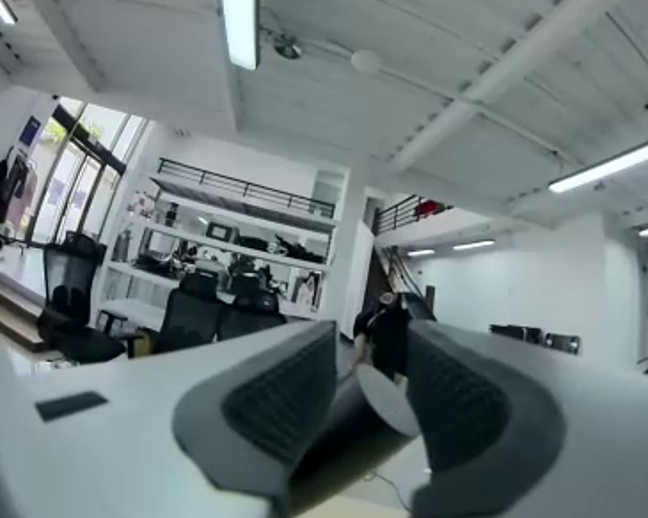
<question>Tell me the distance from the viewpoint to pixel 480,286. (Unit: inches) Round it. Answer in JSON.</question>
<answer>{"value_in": 200}</answer>
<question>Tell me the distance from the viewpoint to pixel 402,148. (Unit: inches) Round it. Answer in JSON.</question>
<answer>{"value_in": 106}</answer>
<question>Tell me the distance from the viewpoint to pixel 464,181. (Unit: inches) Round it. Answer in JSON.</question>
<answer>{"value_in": 123}</answer>
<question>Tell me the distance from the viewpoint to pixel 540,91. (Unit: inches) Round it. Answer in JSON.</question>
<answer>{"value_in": 52}</answer>
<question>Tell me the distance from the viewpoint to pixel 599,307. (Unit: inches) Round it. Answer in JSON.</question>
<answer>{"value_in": 107}</answer>
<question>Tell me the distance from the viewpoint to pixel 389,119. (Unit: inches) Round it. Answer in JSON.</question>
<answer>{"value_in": 88}</answer>
